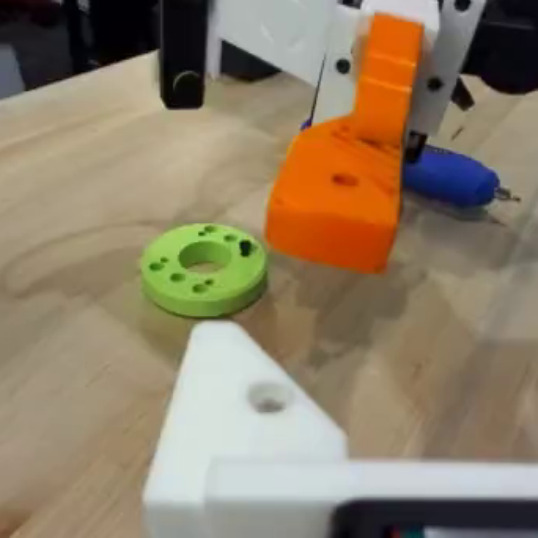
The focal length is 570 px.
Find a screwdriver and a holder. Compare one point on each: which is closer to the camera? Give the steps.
Screwdriver: at (452, 176), depth ≈ 52.0 cm
Holder: at (258, 420), depth ≈ 12.7 cm
Depths: 12.7 < 52.0
Closer: holder
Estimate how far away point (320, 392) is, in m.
0.353
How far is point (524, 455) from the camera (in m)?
0.334
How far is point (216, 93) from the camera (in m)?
0.688
